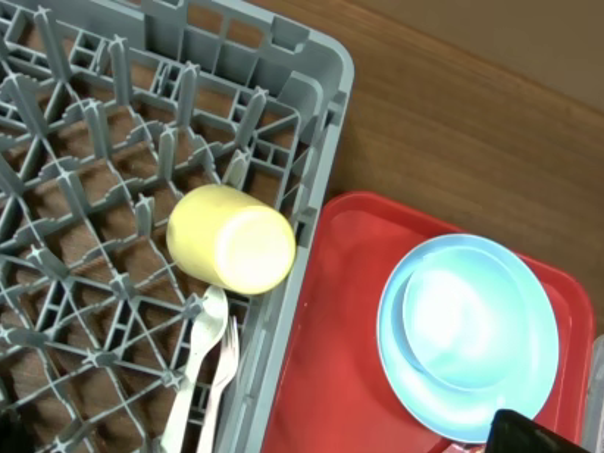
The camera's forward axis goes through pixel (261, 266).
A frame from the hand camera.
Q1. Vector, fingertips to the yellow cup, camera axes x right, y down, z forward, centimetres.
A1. (-1.6, -5.1, 19.3)

